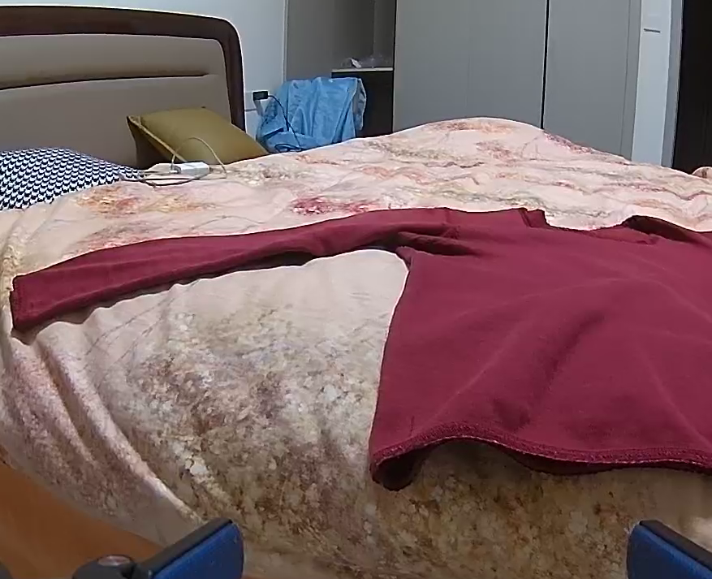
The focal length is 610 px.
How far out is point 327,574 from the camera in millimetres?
355

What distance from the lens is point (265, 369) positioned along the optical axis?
40.6 centimetres

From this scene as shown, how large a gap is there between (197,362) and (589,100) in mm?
2988

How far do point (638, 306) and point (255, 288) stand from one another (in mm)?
302

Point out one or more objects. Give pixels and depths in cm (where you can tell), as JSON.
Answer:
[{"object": "houndstooth pillow", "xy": [32, 179], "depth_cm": 117.2}, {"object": "bed", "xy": [235, 402], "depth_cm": 39.4}, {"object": "white charger", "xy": [182, 170]}]

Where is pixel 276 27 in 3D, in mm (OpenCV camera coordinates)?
(-442, -1381, 2951)

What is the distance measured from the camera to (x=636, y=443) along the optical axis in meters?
0.290

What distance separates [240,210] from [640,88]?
8.839 feet

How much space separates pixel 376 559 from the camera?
0.336 m

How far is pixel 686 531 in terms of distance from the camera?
26.2cm

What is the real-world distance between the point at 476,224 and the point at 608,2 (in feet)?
8.934

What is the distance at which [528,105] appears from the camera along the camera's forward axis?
302.6cm

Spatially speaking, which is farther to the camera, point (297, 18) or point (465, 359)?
point (297, 18)

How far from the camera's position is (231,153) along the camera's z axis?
190.4 centimetres

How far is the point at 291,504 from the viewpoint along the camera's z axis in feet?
1.148

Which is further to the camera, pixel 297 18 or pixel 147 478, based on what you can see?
pixel 297 18

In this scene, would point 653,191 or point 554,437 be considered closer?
point 554,437

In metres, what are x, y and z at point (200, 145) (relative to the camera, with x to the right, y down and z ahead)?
(-0.501, -0.466, 1.858)
